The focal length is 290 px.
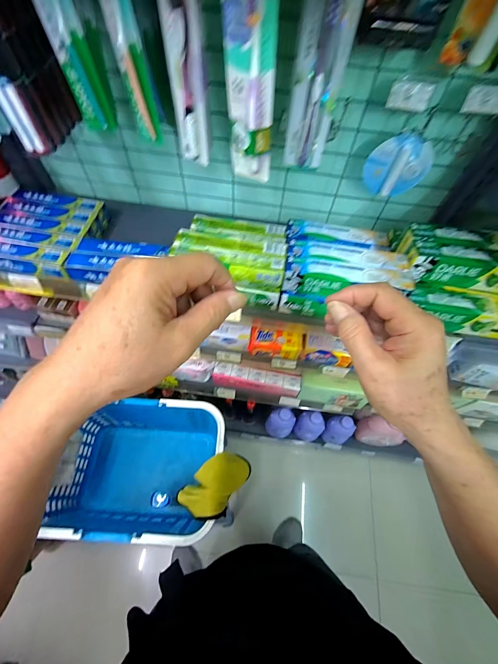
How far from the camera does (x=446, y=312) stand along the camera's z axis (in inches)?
18.97

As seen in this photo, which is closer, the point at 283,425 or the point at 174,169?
the point at 174,169

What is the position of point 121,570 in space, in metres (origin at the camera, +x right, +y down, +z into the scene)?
(-0.661, 1.234, 1.491)

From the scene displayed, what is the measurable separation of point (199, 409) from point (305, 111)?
63.8 centimetres

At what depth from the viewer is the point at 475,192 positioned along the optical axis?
1.730ft

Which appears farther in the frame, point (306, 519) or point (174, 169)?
point (306, 519)

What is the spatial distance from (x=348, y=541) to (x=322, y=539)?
0.373 ft

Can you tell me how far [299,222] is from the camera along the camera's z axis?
58.3 cm

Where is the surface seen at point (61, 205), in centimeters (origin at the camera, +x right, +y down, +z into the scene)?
(-37.3, -25.2, 57.4)

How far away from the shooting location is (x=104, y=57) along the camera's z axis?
421 mm

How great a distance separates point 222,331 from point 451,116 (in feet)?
1.842

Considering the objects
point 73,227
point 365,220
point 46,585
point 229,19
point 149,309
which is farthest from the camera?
point 46,585

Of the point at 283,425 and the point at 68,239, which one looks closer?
the point at 68,239

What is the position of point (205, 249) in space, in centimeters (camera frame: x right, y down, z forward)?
(-7.0, -13.4, 46.8)

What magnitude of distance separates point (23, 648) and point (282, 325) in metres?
1.746

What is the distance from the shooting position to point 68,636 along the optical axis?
1293mm

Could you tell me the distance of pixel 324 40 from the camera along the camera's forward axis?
32.7 cm

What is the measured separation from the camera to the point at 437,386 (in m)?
0.214

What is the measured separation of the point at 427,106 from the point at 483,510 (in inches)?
21.33

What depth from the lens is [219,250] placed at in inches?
18.47

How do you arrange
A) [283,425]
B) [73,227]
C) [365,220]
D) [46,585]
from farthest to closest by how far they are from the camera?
[46,585]
[283,425]
[365,220]
[73,227]

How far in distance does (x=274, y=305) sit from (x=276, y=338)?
165 mm

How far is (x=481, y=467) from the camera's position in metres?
0.226
